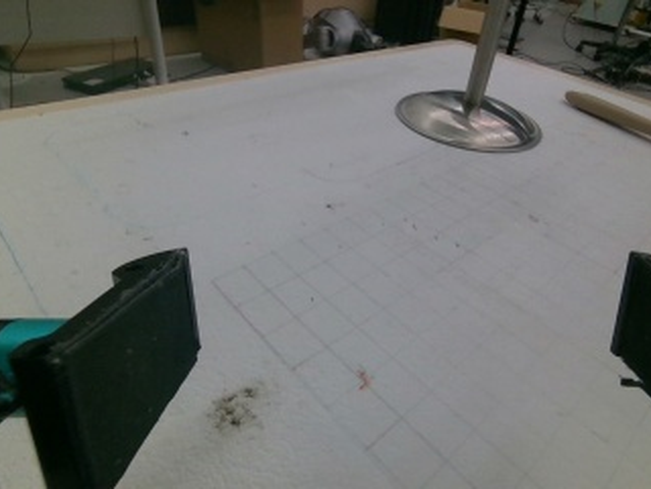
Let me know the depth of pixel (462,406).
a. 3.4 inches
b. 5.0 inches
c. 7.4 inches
c
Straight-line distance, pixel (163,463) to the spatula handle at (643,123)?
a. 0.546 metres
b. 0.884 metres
a
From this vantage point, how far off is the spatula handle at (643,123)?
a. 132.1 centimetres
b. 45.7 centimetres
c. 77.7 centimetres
b
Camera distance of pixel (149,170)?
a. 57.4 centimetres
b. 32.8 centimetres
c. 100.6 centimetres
b
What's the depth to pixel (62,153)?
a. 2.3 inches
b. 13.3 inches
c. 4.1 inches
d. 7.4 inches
b
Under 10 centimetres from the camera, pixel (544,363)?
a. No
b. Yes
a
